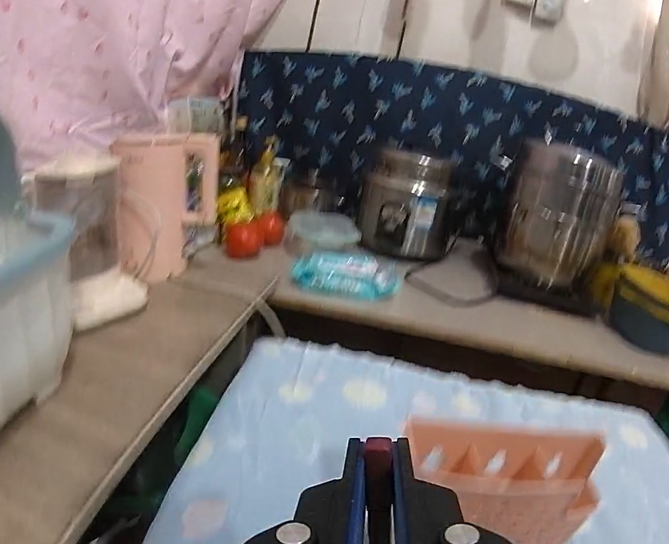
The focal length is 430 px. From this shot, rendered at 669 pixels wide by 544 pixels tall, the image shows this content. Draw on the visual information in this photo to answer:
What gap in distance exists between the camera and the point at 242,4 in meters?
1.00

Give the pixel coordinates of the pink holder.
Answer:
[503, 479]

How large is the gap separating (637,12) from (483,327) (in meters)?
1.27

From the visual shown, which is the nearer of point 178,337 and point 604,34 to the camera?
point 178,337

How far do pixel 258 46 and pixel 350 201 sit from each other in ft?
2.06

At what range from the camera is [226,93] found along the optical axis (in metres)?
1.26

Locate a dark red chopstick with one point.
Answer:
(377, 500)

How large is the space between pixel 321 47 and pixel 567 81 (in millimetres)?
788

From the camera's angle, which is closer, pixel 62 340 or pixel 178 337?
pixel 62 340

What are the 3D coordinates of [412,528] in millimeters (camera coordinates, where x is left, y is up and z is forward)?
(-15, -50, 73)

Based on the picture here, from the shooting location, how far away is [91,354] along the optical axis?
1.597ft

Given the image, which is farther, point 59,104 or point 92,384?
point 59,104

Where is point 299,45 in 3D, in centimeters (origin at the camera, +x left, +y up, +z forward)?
(12.8, 74.6, 127.6)

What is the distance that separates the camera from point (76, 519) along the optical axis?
0.877 ft

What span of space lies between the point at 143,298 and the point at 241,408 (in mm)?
244

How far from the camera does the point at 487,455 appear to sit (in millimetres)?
317

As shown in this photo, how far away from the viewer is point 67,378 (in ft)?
1.42

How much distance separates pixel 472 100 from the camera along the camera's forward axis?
1132 millimetres

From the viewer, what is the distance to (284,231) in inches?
40.52
